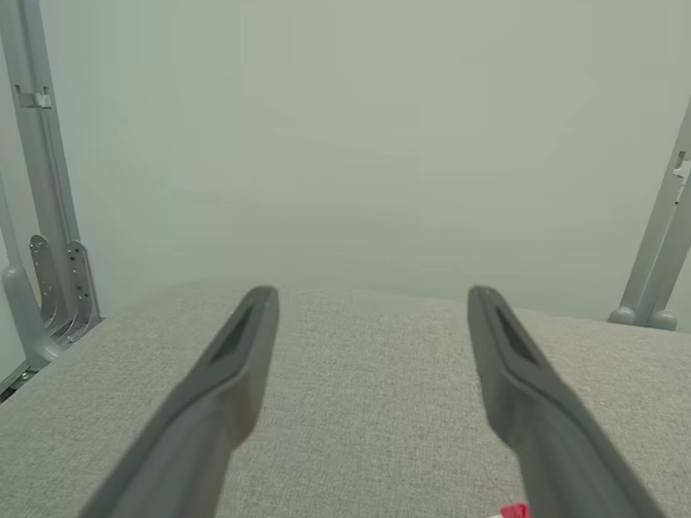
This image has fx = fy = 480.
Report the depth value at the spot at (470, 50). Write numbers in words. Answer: Six hundred fifty-seven millimetres.
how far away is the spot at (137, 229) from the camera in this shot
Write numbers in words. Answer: Eight hundred fifty-five millimetres.
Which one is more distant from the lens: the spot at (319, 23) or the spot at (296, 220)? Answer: The spot at (296, 220).
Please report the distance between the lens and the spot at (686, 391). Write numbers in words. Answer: Three hundred fifty-eight millimetres.
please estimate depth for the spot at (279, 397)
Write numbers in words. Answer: Three hundred thirty-six millimetres.
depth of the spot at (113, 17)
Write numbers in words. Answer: Seven hundred five millimetres.
